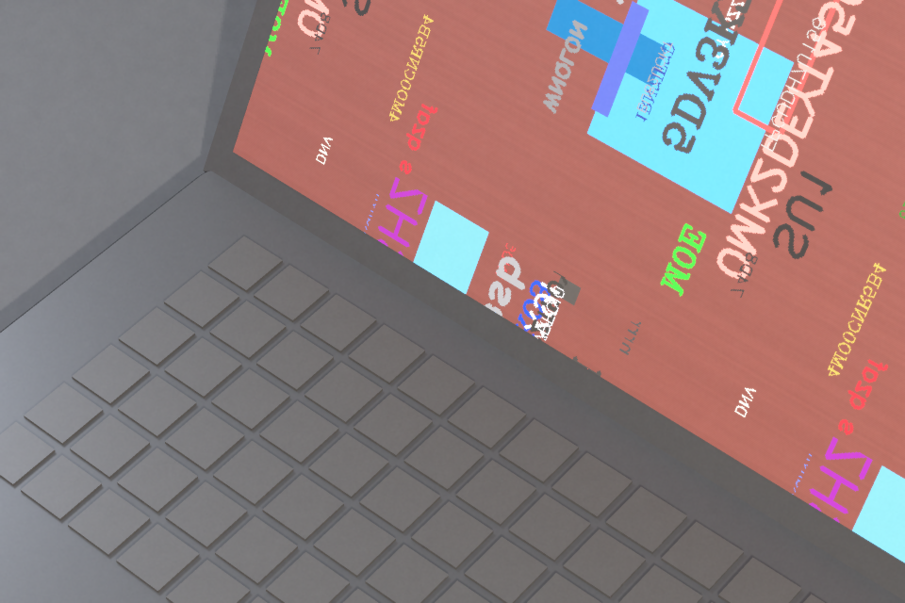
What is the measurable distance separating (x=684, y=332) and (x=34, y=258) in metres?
0.212

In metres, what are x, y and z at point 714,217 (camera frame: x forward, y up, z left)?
(0.650, 0.023, -0.072)

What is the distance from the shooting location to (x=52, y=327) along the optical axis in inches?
27.75

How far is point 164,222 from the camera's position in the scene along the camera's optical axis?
733mm

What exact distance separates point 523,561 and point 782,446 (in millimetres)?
78

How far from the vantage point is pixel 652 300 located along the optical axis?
2.181 ft

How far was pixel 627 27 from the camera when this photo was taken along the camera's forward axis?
25.86 inches

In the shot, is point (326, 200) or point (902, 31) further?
point (326, 200)

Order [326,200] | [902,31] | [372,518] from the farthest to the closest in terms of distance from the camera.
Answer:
[326,200]
[372,518]
[902,31]

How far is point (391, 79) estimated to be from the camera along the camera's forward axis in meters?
0.704

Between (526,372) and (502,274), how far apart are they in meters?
0.029

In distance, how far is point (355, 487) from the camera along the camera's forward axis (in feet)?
2.172

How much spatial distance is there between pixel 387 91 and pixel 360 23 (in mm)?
22

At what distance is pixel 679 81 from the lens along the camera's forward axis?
65.0cm

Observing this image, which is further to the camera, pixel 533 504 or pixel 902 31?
pixel 533 504

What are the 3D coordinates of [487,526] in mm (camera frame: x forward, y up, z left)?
(654, -62, -10)

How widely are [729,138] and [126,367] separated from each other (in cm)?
18.8

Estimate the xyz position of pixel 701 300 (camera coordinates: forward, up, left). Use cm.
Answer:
(65.6, 0.0, -6.9)

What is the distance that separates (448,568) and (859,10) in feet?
0.606

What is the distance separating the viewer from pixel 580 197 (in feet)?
2.209

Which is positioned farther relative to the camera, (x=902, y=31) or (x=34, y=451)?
(x=34, y=451)

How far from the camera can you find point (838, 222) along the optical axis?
630mm

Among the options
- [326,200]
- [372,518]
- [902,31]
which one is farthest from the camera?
[326,200]
